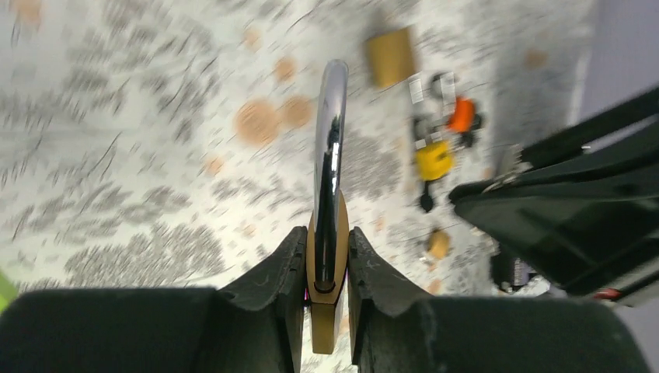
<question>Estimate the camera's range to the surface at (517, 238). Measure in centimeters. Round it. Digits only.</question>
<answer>19</answer>
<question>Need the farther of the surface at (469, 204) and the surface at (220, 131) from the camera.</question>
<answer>surface at (220, 131)</answer>
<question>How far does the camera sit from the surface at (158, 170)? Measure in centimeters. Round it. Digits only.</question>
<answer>25</answer>
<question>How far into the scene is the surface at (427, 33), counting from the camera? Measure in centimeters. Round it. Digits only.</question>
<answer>40</answer>
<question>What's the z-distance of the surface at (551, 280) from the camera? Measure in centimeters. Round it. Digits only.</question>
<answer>19</answer>
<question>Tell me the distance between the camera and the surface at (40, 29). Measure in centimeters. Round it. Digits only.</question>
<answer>20</answer>
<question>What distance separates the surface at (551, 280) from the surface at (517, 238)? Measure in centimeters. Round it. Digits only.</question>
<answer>3</answer>
